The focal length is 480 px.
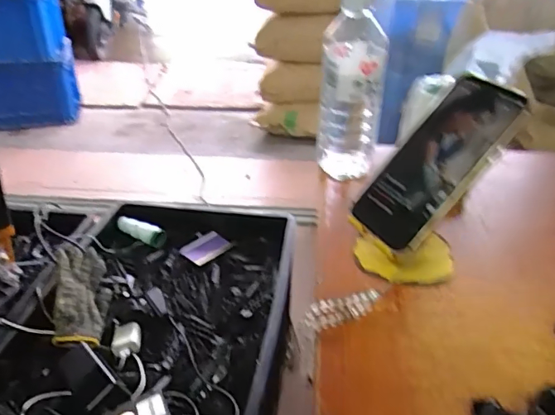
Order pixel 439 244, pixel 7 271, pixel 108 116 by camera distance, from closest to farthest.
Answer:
pixel 439 244 < pixel 7 271 < pixel 108 116

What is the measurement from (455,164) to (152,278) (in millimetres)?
693

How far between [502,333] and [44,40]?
2.287m

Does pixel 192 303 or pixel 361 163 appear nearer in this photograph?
pixel 361 163

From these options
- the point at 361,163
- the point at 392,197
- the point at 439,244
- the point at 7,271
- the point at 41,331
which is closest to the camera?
the point at 392,197

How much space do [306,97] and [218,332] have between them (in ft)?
4.740

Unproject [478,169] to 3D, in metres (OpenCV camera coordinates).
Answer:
(0.169, -0.032, 0.402)

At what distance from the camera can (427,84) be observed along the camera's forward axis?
545 millimetres

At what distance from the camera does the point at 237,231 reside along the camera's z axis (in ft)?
3.469

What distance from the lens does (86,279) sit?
87.0 centimetres

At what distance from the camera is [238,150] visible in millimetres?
2057

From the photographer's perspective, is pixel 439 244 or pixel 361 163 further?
pixel 361 163

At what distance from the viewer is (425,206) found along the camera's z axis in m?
0.409

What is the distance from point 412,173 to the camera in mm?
429

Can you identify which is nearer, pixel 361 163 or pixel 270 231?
pixel 361 163

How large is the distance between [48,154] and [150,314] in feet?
4.527

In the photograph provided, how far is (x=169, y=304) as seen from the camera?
0.904 meters

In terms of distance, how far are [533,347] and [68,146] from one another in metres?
2.114

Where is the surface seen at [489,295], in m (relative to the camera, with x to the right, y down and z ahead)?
(0.190, 0.079, 0.430)

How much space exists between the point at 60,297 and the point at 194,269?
0.875ft

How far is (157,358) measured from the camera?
2.607 feet

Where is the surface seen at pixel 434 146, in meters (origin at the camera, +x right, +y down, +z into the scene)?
(0.139, -0.054, 0.424)

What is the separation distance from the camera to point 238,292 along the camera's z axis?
0.912 m
